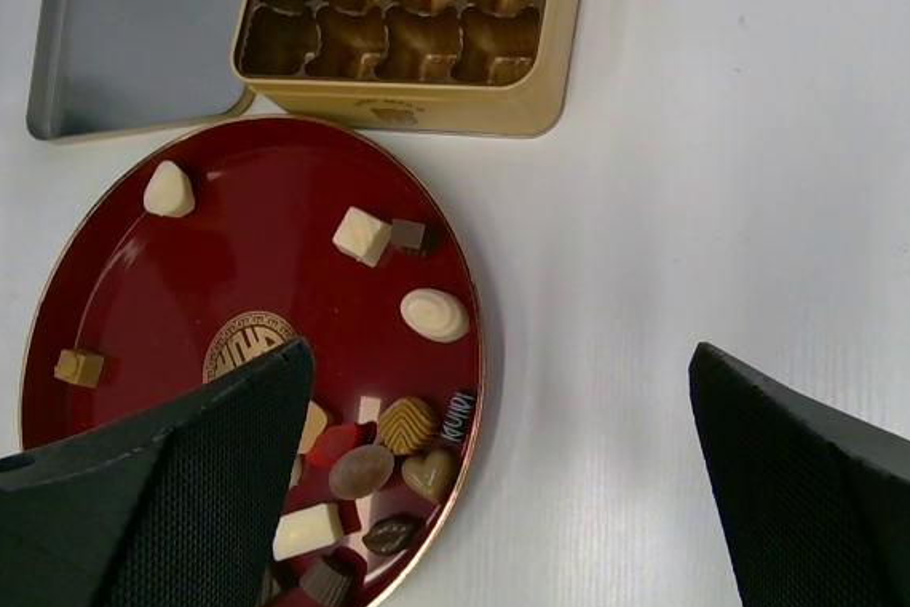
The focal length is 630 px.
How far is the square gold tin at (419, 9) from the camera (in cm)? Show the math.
Real size ≈ 18.6 cm
Endpoints: (246, 0), (574, 18)
Size in the image = √((574 - 246)² + (18 - 0)²) = 328 px
Distance from the camera = focal length · real size / size in the image = 630 · 18.6 / 328 = 35.7 cm
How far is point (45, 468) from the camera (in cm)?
7.3
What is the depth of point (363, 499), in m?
0.333
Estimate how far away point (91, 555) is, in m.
0.071
